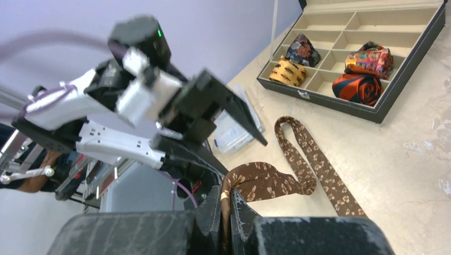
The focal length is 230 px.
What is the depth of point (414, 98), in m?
0.430
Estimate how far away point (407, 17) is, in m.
0.484
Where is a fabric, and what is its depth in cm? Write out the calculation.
Pixel: (357, 87)
Edges: (353, 101), (363, 69)
Size in pixels = sqrt((363 - 353)^2 + (101 - 69)^2) = 34 px
Actual size ≈ 6.3 cm
Depth = focal length * actual size / size in pixels = 230 * 6.3 / 34 = 42.6 cm
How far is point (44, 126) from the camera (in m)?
0.450
